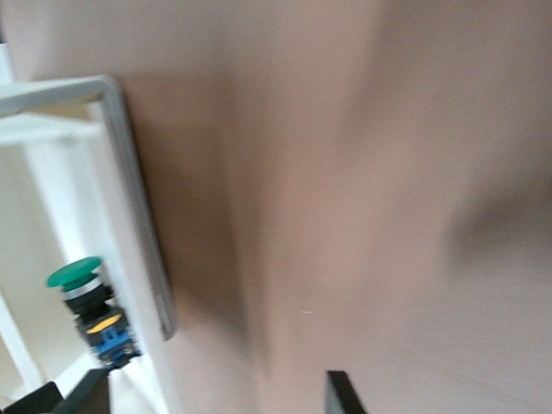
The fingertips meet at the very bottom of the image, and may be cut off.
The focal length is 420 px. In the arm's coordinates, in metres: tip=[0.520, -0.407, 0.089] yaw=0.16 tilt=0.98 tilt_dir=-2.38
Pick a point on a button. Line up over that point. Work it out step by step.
Button: at (88, 300)
Spot straight below the gripper: (369, 292)
Gap right in the image ≈ -0.167 m
Gap up in the image ≈ -0.062 m
Image right, in the arm's axes = (cos(yaw), sin(yaw)) = (cos(0.16), sin(0.16)) = (0.987, 0.159)
Image up, in the arm's axes = (-sin(yaw), cos(yaw)) = (-0.159, 0.987)
Move = gap right · image right + gap up · image up = -0.167 · (0.987, 0.159) + (-0.062) · (-0.159, 0.987) = (-0.155, -0.088) m
Goal = tip + move = (0.520, -0.407) + (-0.155, -0.088) = (0.365, -0.495) m
Distance to move = √((-0.155)² + (-0.088)²) = 0.178 m
Already lined up (within 0.02 m)? 0.178 ≥ 0.02, so no
